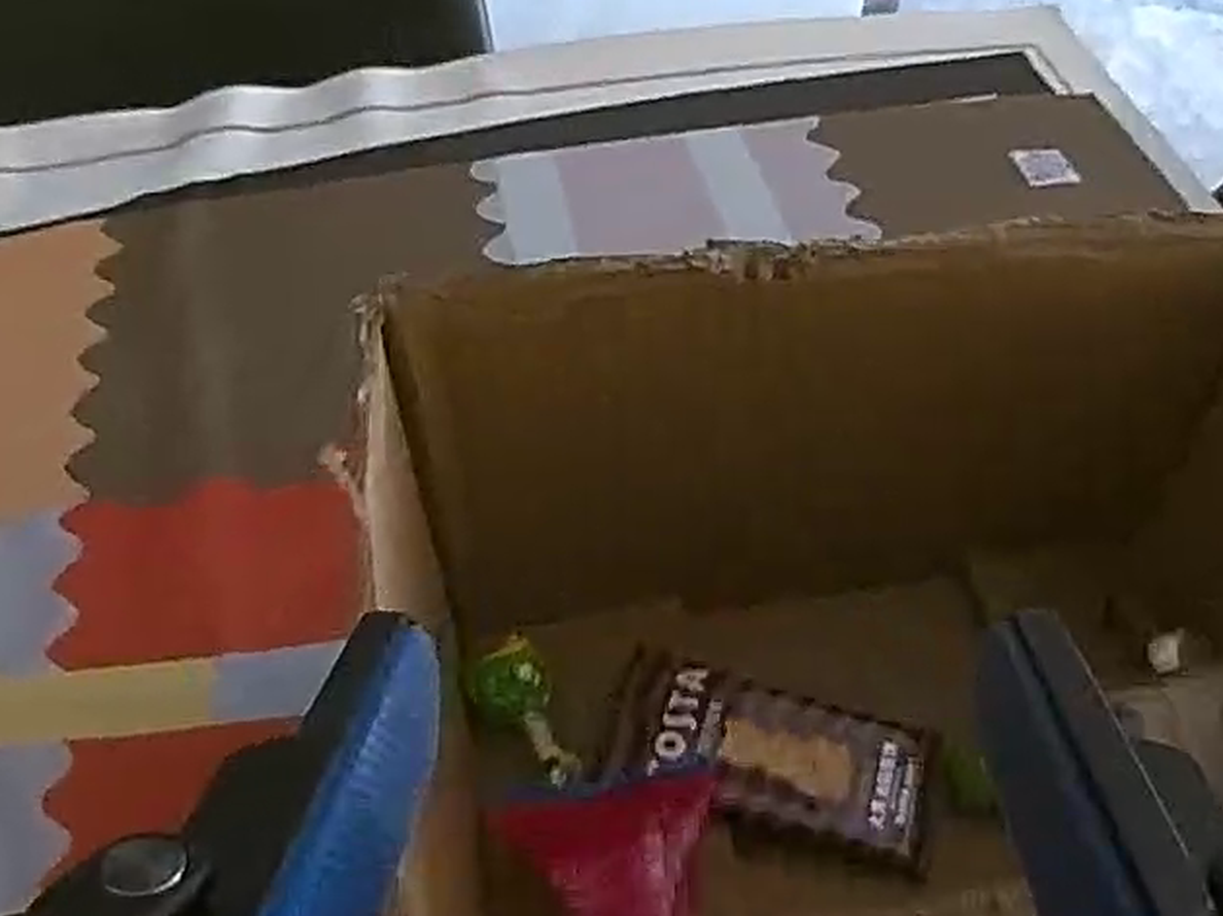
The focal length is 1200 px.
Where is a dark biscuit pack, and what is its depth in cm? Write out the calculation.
Pixel: (802, 771)
Endpoints: (618, 709), (926, 808)
Size in pixels = √((926 − 618)² + (808 − 709)²) = 324 px
Real size ≈ 8.9 cm
Depth = focal length × real size / size in pixels = 1200 × 8.9 / 324 = 33.0 cm
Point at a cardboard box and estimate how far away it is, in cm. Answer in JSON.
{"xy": [802, 471], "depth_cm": 31.2}
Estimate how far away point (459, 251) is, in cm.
48.2
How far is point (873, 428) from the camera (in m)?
0.303
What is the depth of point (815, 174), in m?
0.526
